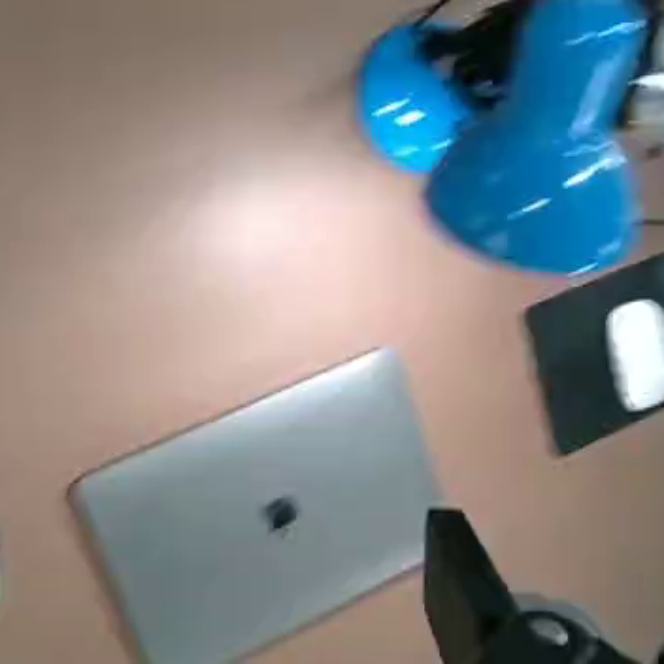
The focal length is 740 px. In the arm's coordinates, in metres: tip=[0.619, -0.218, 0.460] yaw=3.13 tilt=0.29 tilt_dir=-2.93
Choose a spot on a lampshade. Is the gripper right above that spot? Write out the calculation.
Lampshade: pixel (534, 187)
Spot straight below the gripper: (94, 311)
Error right in the image: about 0.188 m
Error up in the image: about 0.082 m
Image right, in the arm's axes = (cos(yaw), sin(yaw)) = (cos(3.13), sin(3.13)) = (-1.000, 0.012)
Image up, in the arm's axes = (-sin(yaw), cos(yaw)) = (-0.012, -1.000)
Move = error right * image right + error up * image up = 0.188 * (-1.000, 0.012) + 0.082 * (-0.012, -1.000) = (-0.189, -0.080) m
Goal = tip + move = (0.619, -0.218) + (-0.189, -0.080) = (0.430, -0.298) m
Distance to move = sqrt((-0.189)^2 + (-0.080)^2) = 0.205 m
Lined up (within 0.02 m)? 0.205 >= 0.02, so no
